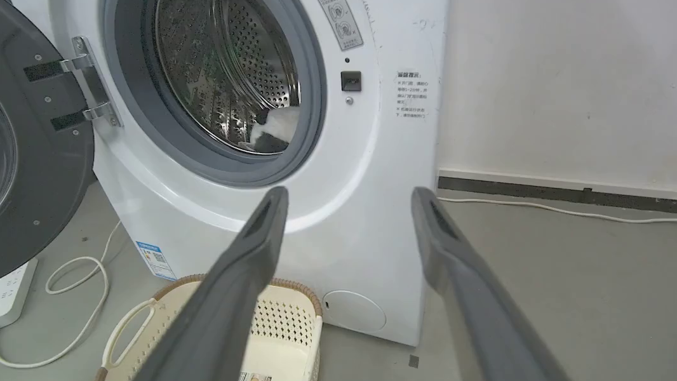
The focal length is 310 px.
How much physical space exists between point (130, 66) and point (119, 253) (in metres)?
0.626

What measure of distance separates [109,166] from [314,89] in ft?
1.470

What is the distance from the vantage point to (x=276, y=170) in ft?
1.508

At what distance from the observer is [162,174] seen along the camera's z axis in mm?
556

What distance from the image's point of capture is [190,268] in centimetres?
65.1

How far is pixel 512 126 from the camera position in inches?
31.16

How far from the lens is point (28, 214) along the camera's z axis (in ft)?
1.533

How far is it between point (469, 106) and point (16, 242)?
0.943m

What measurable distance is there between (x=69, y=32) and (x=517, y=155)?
0.960 meters

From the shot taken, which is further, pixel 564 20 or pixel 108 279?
pixel 108 279

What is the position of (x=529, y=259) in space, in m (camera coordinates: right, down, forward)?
(0.449, 0.161, 0.714)

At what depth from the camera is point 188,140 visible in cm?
55.3

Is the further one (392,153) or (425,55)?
(392,153)

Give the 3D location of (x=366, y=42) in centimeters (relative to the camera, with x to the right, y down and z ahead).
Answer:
(2.9, -15.5, 33.2)

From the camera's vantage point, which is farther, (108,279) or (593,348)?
(108,279)

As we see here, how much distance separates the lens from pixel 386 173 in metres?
0.381

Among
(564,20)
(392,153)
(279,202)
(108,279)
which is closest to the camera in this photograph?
(279,202)

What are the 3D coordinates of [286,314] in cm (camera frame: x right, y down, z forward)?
(-9.4, 22.4, 55.9)

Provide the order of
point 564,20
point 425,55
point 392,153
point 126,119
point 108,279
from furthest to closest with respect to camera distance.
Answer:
point 108,279, point 564,20, point 126,119, point 392,153, point 425,55

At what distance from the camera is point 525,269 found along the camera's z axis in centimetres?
69.3

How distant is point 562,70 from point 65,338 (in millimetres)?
1252

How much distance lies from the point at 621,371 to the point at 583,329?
0.086m

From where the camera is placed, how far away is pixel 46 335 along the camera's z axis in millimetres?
662
